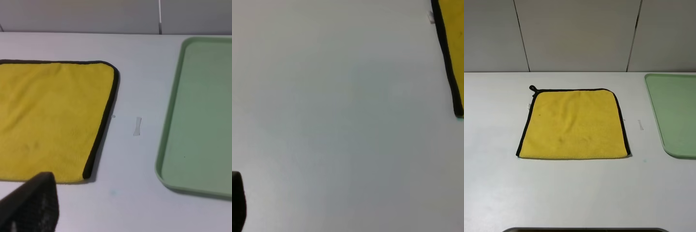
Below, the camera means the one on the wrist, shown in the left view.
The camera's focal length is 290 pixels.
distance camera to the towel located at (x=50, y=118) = 51.3 cm
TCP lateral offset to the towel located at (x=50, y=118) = Left 18.3 cm
